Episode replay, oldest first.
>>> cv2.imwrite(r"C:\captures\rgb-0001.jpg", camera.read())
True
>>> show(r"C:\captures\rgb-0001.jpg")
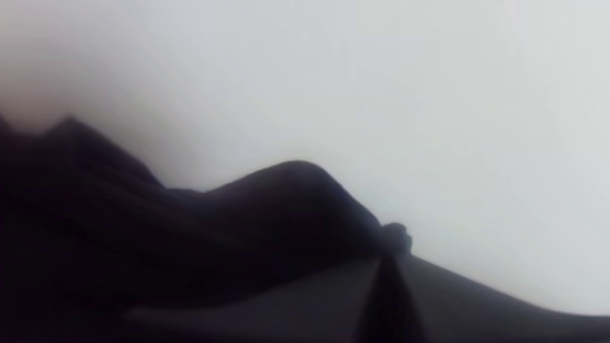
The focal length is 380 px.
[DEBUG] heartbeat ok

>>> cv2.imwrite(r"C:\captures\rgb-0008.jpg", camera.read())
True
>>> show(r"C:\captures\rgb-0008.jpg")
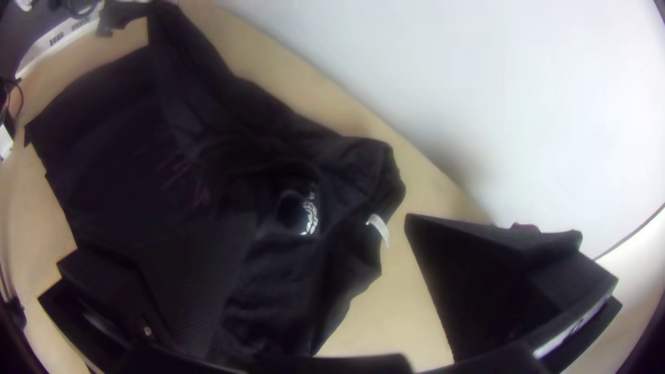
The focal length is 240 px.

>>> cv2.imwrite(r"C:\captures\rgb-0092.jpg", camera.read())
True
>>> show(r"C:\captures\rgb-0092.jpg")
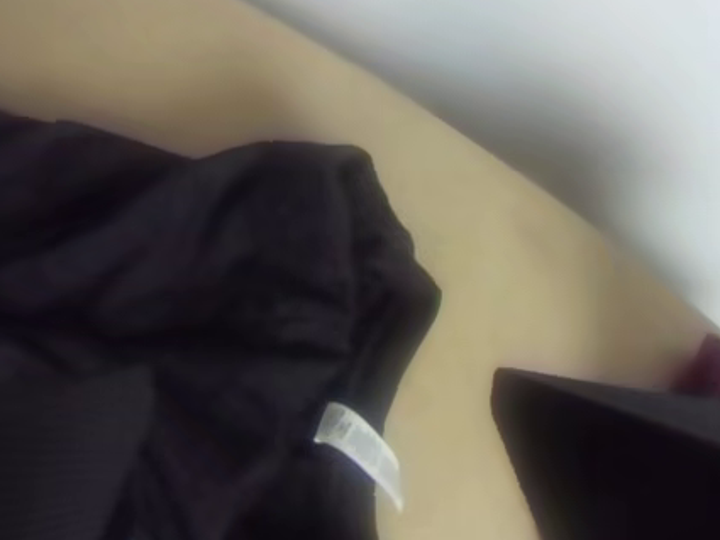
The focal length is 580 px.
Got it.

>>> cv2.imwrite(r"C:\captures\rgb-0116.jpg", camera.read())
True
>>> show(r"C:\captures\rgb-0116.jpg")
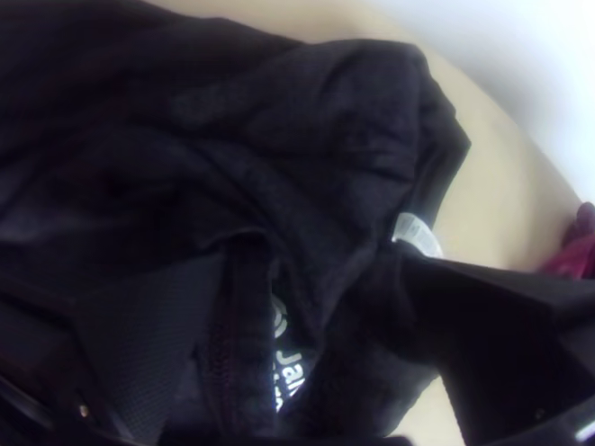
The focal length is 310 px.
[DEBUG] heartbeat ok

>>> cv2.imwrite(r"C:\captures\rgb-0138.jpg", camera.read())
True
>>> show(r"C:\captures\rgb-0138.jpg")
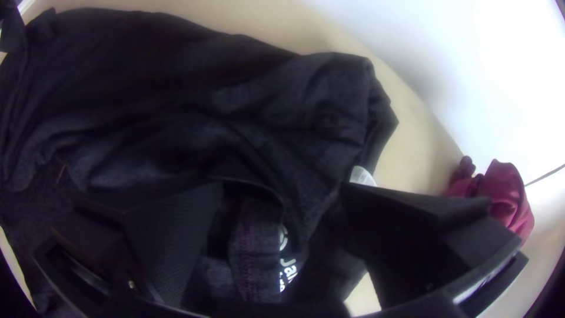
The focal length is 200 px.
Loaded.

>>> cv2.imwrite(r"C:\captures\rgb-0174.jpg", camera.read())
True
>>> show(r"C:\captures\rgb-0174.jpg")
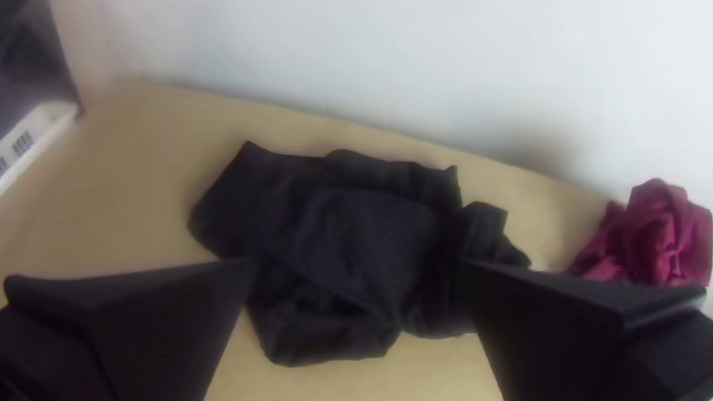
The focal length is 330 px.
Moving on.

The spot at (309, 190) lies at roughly 36 cm from the camera.
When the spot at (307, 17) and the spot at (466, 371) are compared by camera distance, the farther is the spot at (307, 17).
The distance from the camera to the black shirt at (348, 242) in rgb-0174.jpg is 32 cm.
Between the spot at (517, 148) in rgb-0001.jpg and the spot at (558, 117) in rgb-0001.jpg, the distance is 4 cm.
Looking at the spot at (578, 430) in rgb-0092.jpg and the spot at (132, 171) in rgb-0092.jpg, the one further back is the spot at (132, 171) in rgb-0092.jpg.
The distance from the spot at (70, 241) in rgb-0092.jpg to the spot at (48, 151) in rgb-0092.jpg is 5 cm.
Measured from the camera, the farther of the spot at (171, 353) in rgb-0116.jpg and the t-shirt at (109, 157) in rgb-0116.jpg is the t-shirt at (109, 157) in rgb-0116.jpg.
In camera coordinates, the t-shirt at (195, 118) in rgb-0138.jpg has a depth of 11 cm.
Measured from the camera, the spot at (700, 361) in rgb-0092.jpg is 30 cm away.
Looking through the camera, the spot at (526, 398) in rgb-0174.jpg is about 7 cm away.
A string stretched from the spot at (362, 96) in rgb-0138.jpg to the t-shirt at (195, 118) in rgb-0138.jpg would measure 14 cm.
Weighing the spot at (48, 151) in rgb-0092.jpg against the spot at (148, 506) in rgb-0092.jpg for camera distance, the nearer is the spot at (148, 506) in rgb-0092.jpg.
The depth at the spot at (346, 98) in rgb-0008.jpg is 44 cm.
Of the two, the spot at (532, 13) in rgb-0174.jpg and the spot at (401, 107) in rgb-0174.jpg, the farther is the spot at (401, 107) in rgb-0174.jpg.
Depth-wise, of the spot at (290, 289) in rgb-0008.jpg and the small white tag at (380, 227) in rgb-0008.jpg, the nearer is the spot at (290, 289) in rgb-0008.jpg.
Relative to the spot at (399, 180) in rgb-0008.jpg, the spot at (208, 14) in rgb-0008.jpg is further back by 17 cm.
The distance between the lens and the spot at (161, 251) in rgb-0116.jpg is 10 cm.
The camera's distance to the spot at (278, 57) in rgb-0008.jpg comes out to 45 cm.
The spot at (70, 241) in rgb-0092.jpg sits 18 cm from the camera.
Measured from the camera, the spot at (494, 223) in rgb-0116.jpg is 19 cm away.
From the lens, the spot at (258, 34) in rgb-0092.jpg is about 30 cm away.
